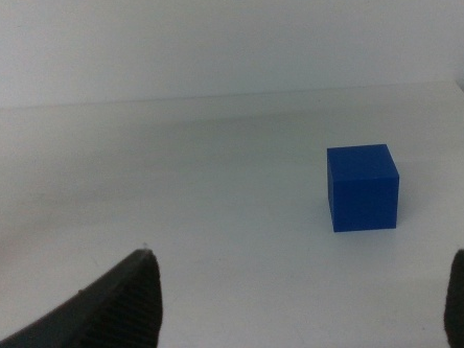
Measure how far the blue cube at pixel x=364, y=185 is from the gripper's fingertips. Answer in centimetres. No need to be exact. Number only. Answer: 25
